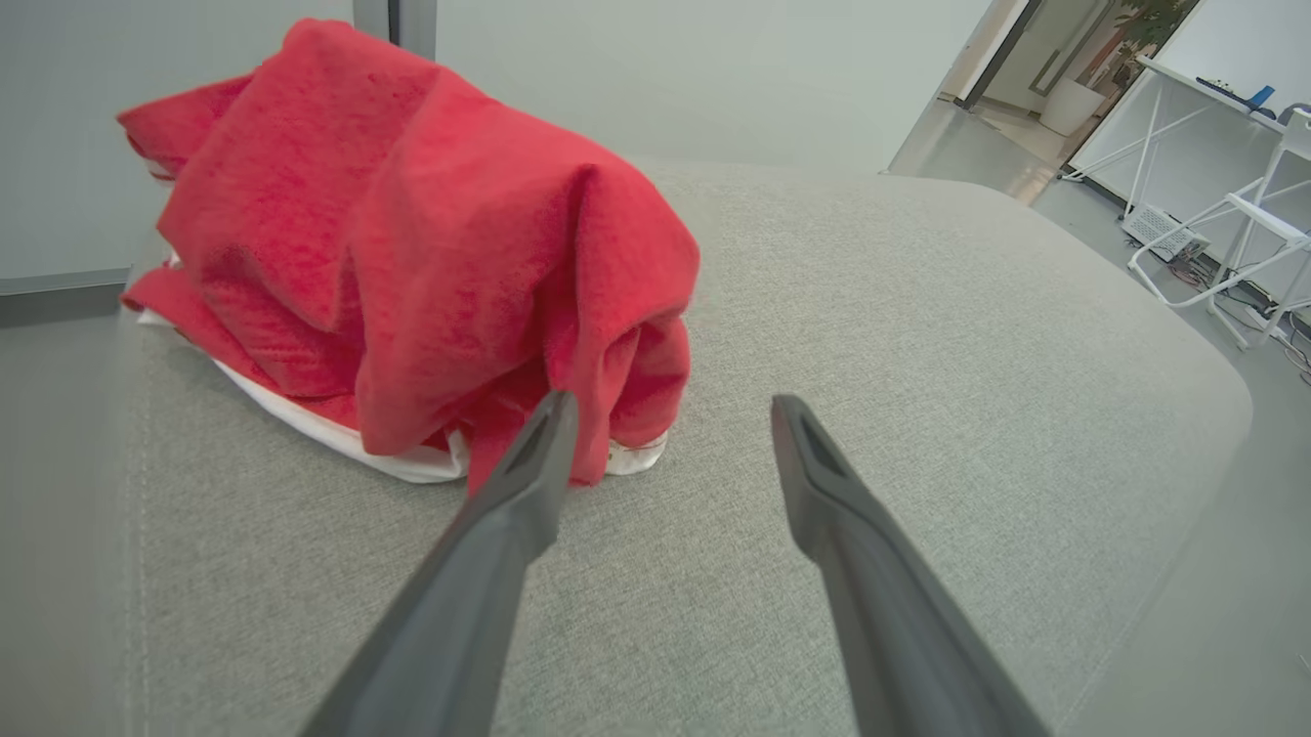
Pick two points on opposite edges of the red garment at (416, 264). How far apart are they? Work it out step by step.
Actual size: about 20.8 cm
Edges: (120, 115), (679, 397)
Size in pixels = sqrt((679 - 120)^2 + (397 - 115)^2) = 626 px
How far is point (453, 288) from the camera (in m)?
0.119
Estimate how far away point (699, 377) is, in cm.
26.0
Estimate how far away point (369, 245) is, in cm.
13.5
